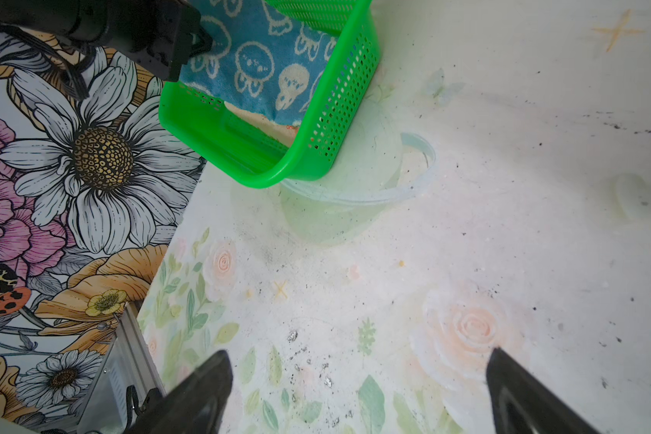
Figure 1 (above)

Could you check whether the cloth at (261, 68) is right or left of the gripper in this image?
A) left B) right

A) left

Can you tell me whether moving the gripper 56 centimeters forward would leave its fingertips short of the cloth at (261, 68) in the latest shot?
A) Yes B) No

B) No

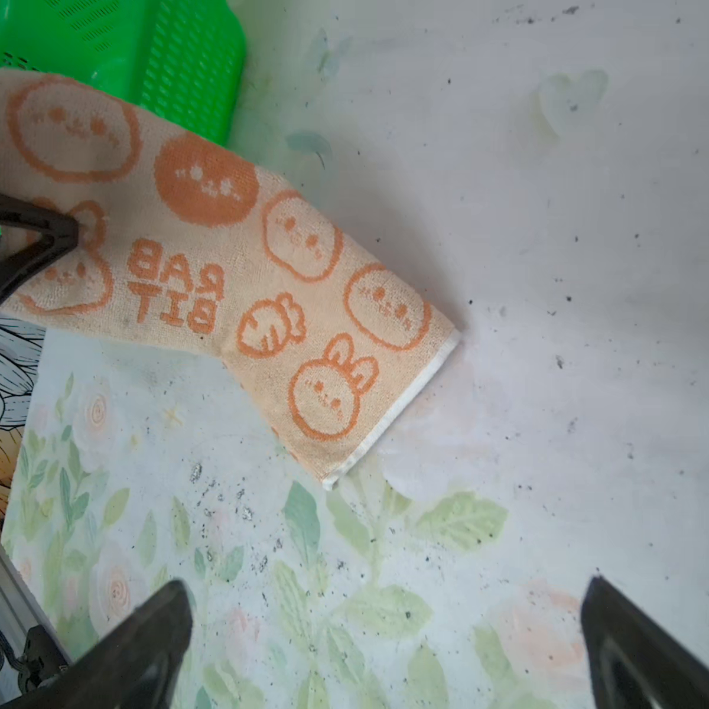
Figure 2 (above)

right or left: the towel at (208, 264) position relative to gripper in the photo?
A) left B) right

A) left

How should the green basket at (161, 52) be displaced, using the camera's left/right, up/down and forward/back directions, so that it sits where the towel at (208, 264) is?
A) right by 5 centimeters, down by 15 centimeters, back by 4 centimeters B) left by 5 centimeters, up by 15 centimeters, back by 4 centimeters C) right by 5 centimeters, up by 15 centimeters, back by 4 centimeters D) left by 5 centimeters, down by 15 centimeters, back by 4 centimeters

A) right by 5 centimeters, down by 15 centimeters, back by 4 centimeters

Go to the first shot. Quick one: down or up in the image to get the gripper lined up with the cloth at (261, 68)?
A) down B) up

B) up

